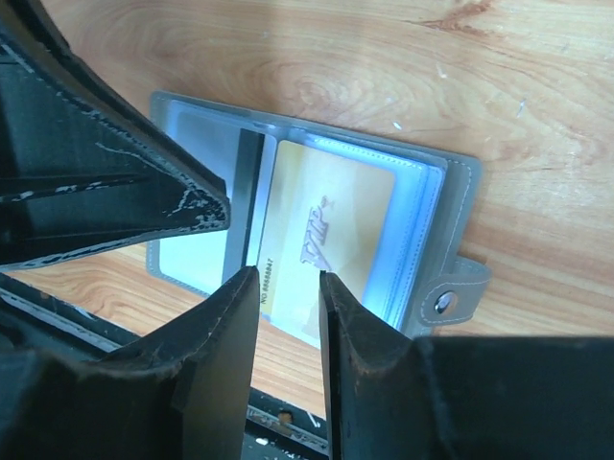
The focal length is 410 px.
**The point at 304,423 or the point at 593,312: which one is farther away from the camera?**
point at 304,423

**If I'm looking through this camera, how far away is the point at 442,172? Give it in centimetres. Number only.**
15.8

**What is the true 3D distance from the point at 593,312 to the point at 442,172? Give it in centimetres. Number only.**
8.2

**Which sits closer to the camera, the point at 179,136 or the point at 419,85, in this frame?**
point at 419,85

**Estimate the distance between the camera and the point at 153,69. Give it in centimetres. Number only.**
20.5

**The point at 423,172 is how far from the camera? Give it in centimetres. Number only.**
15.9

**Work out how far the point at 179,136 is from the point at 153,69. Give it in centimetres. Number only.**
3.9

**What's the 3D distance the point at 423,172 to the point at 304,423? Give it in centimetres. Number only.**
17.9

